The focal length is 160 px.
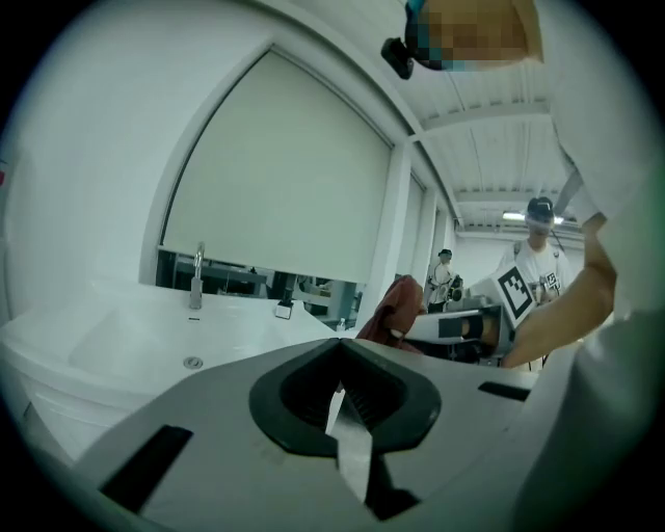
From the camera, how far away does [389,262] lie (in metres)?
1.417

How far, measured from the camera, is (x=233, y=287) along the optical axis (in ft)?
4.188

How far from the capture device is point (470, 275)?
122.43 inches

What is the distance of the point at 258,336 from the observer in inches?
20.14

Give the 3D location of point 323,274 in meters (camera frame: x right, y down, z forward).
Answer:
(-0.077, 0.077, 1.185)

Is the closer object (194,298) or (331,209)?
(194,298)

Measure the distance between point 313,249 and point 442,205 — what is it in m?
2.781

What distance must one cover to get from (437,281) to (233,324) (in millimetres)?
2571

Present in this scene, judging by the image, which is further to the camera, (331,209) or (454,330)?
(331,209)

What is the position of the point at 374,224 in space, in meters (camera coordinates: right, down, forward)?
(0.397, -0.388, 1.473)

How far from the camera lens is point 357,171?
1247 millimetres

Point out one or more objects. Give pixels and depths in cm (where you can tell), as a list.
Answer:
- cloth (393, 309): 14.9 cm
- sink (125, 342)

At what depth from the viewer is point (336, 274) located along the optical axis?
1.261 m

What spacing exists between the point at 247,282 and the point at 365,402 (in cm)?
153.1

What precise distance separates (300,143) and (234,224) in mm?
697

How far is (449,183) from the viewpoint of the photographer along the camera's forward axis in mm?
2001

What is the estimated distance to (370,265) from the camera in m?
1.514

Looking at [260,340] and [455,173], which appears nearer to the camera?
[260,340]
